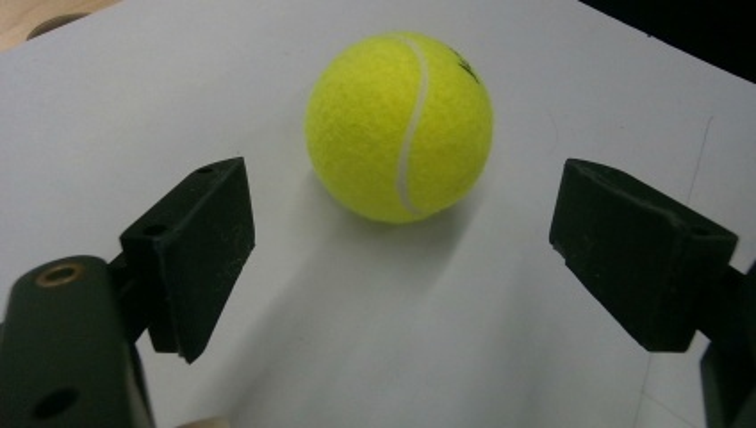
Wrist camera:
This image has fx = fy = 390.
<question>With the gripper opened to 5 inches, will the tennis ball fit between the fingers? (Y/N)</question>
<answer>Y.</answer>
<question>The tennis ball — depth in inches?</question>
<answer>4.4</answer>
